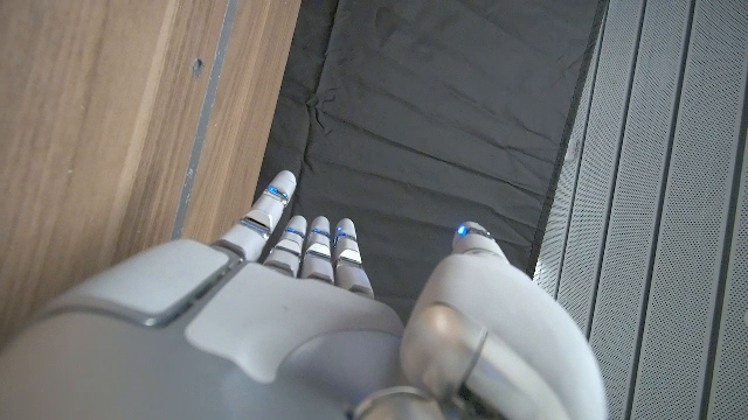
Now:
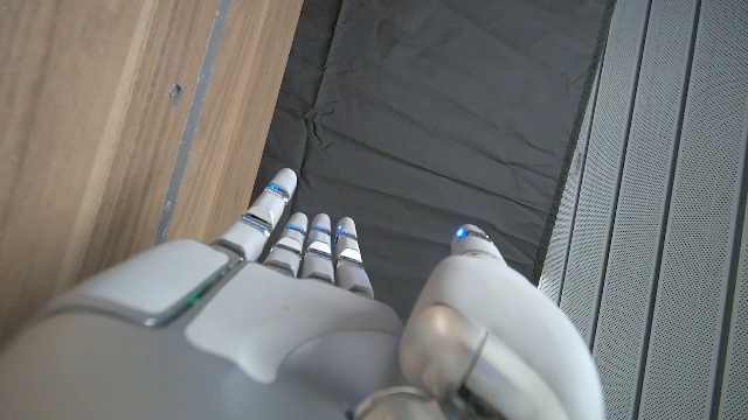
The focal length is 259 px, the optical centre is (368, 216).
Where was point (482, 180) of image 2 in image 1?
[480, 164]
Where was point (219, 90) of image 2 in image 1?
[231, 69]
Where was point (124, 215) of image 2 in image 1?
[157, 175]
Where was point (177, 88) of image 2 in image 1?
[198, 62]
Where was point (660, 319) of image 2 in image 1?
[656, 299]
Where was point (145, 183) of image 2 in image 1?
[173, 149]
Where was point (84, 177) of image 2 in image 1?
[129, 134]
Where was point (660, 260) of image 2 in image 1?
[656, 242]
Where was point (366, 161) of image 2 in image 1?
[367, 147]
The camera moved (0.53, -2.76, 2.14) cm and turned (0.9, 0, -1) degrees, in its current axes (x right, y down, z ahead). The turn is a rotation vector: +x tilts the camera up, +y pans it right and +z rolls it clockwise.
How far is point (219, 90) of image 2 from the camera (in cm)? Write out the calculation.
Same point in image 1: (231, 69)
Lens distortion: small, but non-square pixels can throw off triangulation
Estimated depth ≈ 26.1 cm
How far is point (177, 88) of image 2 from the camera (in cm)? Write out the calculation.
Same point in image 1: (198, 62)
Lens distortion: small, but non-square pixels can throw off triangulation
Estimated depth ≈ 19.4 cm
